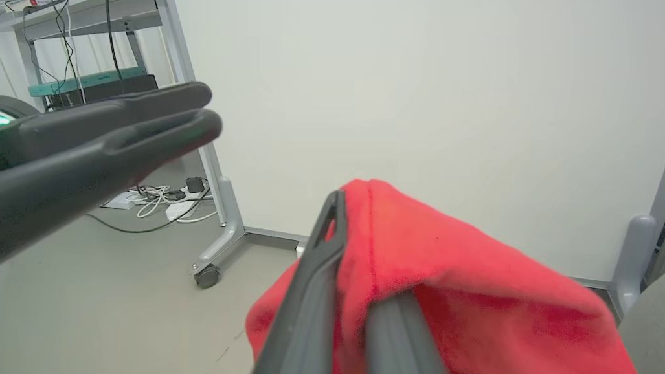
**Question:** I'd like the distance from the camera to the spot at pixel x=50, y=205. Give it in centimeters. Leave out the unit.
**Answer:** 7.8

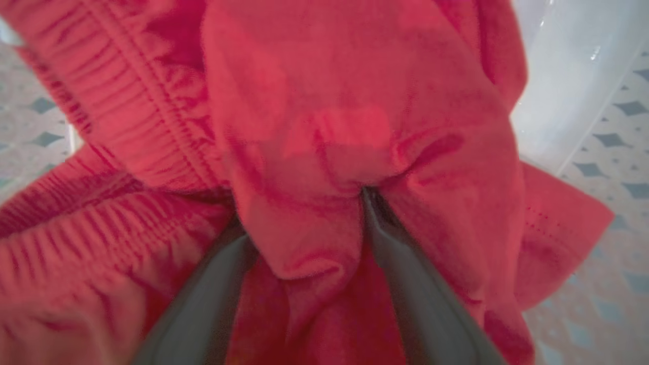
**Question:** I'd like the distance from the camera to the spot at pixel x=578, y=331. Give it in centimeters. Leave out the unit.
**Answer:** 17.0

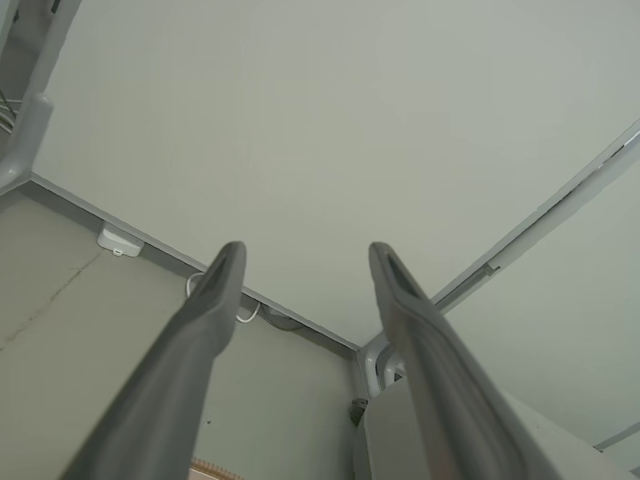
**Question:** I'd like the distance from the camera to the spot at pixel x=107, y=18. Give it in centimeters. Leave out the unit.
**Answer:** 52.9

